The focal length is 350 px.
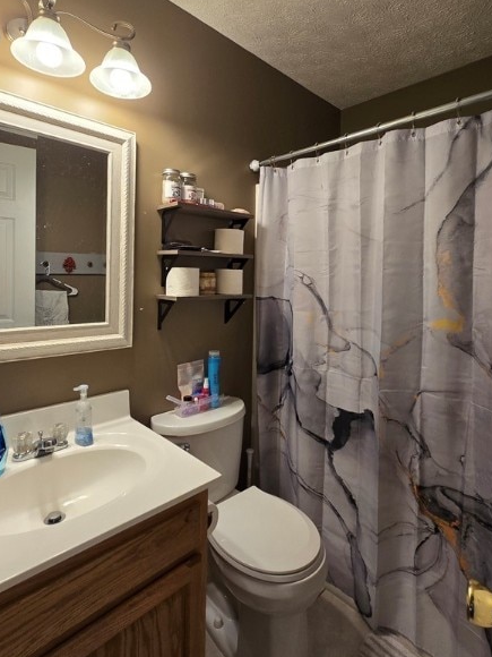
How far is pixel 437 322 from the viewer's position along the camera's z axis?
1210 millimetres

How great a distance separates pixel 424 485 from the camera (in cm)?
133

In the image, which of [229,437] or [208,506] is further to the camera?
[229,437]

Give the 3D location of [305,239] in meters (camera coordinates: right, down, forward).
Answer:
(0.27, -0.40, 1.53)

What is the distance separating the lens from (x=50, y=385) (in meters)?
1.17

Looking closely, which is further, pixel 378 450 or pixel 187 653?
pixel 378 450

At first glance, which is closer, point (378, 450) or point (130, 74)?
point (130, 74)

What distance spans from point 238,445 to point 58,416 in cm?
74

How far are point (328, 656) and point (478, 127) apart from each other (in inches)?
74.1

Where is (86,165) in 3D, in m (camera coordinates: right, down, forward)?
(-0.55, -0.56, 1.15)

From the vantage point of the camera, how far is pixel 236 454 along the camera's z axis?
5.24 feet

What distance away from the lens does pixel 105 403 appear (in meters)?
1.29

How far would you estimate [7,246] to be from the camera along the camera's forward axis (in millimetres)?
1030

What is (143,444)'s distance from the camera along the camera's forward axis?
1.18m

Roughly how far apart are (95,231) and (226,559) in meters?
1.16

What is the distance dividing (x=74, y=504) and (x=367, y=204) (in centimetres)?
142

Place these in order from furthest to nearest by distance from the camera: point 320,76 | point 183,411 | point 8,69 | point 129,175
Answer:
point 320,76 → point 183,411 → point 129,175 → point 8,69

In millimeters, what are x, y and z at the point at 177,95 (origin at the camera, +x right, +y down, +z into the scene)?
(-282, -953, 1331)

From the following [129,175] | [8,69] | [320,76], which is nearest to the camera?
[8,69]

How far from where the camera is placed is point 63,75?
980mm

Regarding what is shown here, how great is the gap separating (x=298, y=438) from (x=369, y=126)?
1775 mm

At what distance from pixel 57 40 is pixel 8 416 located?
3.57 feet

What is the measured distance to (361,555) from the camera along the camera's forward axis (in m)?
1.52
